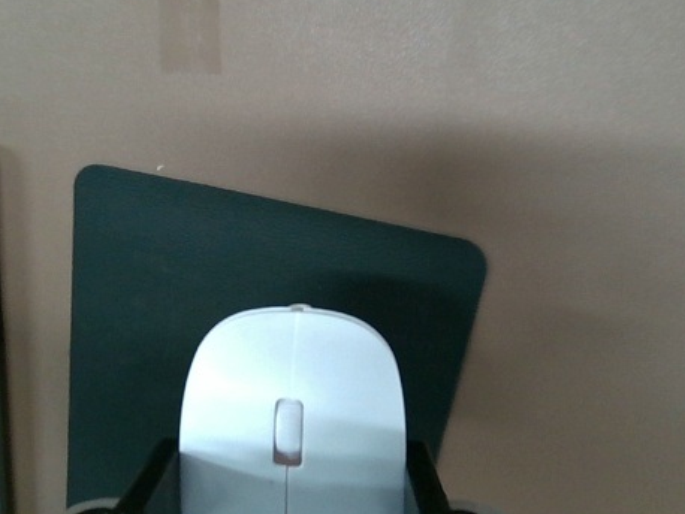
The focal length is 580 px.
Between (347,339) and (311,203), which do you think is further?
(311,203)

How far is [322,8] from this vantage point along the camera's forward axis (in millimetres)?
196

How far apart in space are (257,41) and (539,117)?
0.329ft

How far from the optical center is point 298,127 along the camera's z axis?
208 millimetres

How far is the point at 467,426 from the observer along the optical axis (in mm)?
233

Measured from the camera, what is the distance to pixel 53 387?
259 millimetres

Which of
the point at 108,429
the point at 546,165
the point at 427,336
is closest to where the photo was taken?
the point at 546,165

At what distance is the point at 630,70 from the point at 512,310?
90 millimetres

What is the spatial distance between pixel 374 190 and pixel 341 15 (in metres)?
0.061

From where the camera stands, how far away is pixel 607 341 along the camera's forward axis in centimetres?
21.4

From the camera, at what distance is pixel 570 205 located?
202 millimetres

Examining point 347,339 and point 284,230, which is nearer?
point 347,339

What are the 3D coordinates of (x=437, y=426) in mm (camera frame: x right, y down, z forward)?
(38, 68, 233)

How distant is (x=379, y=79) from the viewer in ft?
0.654

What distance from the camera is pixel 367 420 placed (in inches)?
5.58

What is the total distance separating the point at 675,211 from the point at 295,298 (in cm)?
13.8

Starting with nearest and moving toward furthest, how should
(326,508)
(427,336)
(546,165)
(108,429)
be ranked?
(326,508)
(546,165)
(427,336)
(108,429)

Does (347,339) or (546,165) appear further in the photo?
(546,165)

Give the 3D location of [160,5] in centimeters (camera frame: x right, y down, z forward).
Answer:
(-6.5, -9.0, 20.3)

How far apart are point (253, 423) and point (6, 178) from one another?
0.163m

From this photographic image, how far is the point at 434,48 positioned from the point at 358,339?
10.7 centimetres

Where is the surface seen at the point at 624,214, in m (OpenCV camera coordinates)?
(0.097, -0.015, 0.200)

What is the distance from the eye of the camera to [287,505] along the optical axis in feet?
0.467
